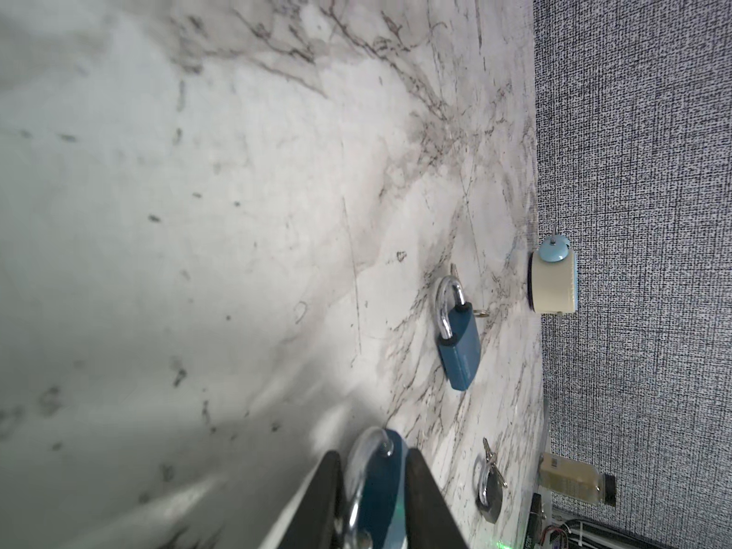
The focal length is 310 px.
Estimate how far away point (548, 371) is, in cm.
63.9
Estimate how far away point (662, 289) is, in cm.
50.3
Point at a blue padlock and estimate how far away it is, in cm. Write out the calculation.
Pixel: (459, 336)
Edge pixels: (443, 277), (468, 387)
Size in the image = √((468 − 443)² + (387 − 277)²) = 113 px
Actual size ≈ 6.3 cm
Distance = focal length × actual size / size in the image = 310 × 6.3 / 113 = 17.3 cm
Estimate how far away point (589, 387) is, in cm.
60.6
